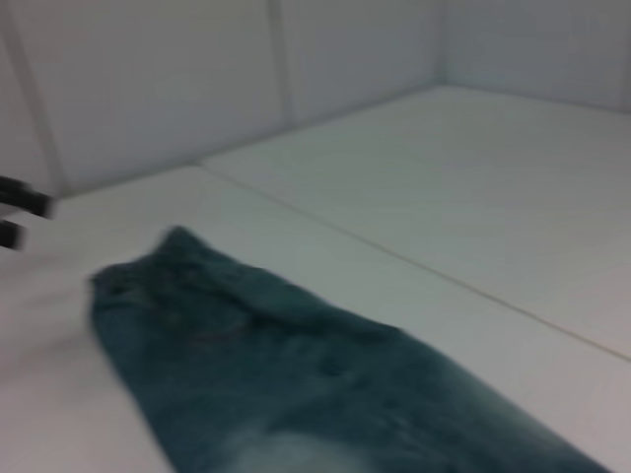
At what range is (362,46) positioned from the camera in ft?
3.52

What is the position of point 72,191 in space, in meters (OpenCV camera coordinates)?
(-0.354, -0.067, 0.856)

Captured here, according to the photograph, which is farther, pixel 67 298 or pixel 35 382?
pixel 67 298

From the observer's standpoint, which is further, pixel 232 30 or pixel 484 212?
pixel 232 30

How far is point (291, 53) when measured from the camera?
3.240 feet

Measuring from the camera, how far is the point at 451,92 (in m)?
1.21

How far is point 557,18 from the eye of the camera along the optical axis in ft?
3.38

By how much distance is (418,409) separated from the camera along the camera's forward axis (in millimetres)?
402

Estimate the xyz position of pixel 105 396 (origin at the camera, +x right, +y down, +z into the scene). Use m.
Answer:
(-0.164, 0.120, 0.458)

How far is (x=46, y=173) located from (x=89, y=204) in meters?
0.08

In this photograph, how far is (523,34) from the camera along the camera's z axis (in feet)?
3.57

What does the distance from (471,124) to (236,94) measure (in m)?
0.39

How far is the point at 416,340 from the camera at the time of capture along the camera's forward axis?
0.46 m

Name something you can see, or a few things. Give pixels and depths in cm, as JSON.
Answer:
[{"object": "shorts", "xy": [296, 365], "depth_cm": 45.6}]

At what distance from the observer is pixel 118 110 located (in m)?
0.85

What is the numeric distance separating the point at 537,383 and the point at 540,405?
0.02 meters

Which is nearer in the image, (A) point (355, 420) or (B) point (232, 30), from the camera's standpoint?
(A) point (355, 420)

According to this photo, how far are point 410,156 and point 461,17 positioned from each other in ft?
1.43
